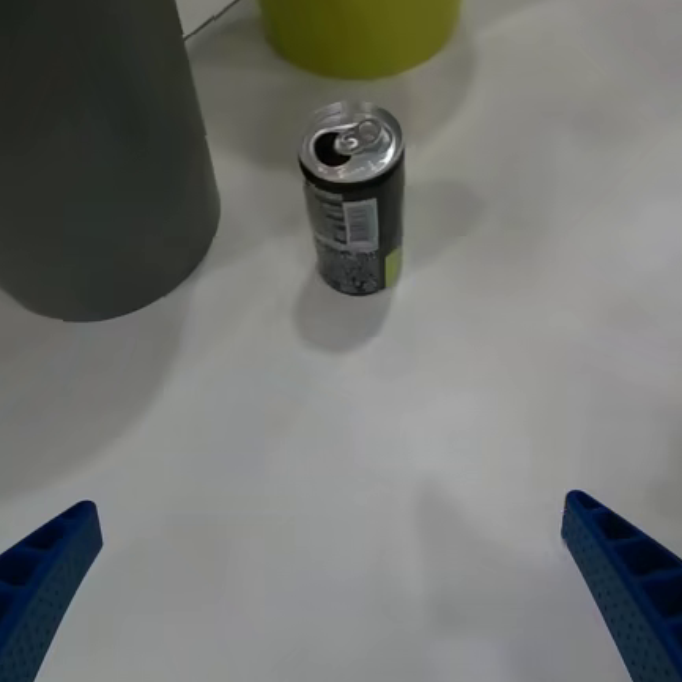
Tell me if the can would slide into a 11 centimetres opening without touching the sides.
=> yes
depth of the can
I need it in cm.
=> approximately 29.1 centimetres
